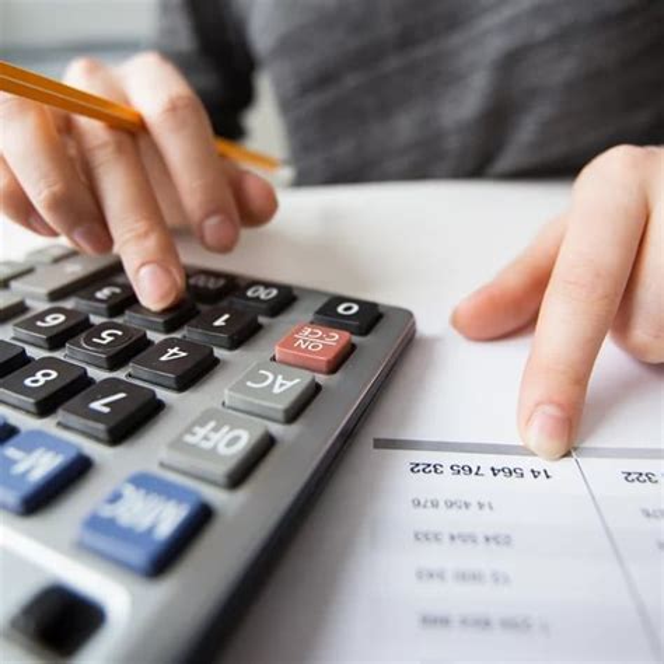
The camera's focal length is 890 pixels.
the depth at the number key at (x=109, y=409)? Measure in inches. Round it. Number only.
6
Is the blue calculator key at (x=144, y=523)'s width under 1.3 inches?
yes
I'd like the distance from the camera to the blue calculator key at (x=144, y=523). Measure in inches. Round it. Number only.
5
